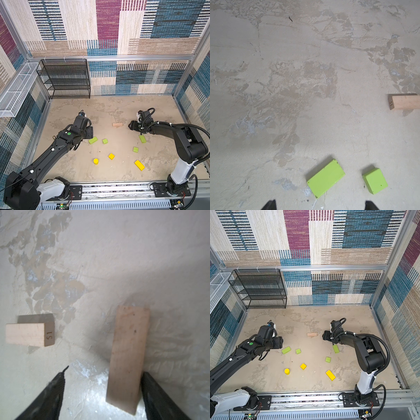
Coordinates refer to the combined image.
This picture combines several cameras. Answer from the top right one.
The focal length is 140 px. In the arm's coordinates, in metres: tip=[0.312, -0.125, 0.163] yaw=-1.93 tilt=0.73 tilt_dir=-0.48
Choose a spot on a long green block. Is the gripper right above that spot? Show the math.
Long green block: pixel (326, 178)
Going straight down, the gripper lands at: (310, 172)
Gap right in the image: about 0.026 m
Gap up in the image: about -0.009 m
Image right, in the arm's axes = (cos(yaw), sin(yaw)) = (cos(-1.93), sin(-1.93)) = (-0.352, -0.936)
Image up, in the arm's axes = (-sin(yaw), cos(yaw)) = (0.936, -0.352)
Move = gap right * image right + gap up * image up = 0.026 * (-0.352, -0.936) + (-0.009) * (0.936, -0.352) = (-0.018, -0.021) m
Target = tip + move = (0.312, -0.125) + (-0.018, -0.021) = (0.294, -0.146) m
Length of the move = sqrt((-0.018)^2 + (-0.021)^2) = 0.028 m
Lined up (within 0.02 m)? 0.028 >= 0.02, so no
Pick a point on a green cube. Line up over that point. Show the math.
Green cube: pixel (375, 181)
Going straight down, the gripper lands at: (310, 172)
Gap right in the image: about 0.110 m
Gap up in the image: about -0.014 m
Image right, in the arm's axes = (cos(yaw), sin(yaw)) = (cos(-1.93), sin(-1.93)) = (-0.352, -0.936)
Image up, in the arm's axes = (-sin(yaw), cos(yaw)) = (0.936, -0.352)
Move = gap right * image right + gap up * image up = 0.110 * (-0.352, -0.936) + (-0.014) * (0.936, -0.352) = (-0.052, -0.098) m
Target = tip + move = (0.312, -0.125) + (-0.052, -0.098) = (0.260, -0.223) m
Length of the move = sqrt((-0.052)^2 + (-0.098)^2) = 0.111 m
Lined up before moving (within 0.02 m)? 0.111 >= 0.02, so no
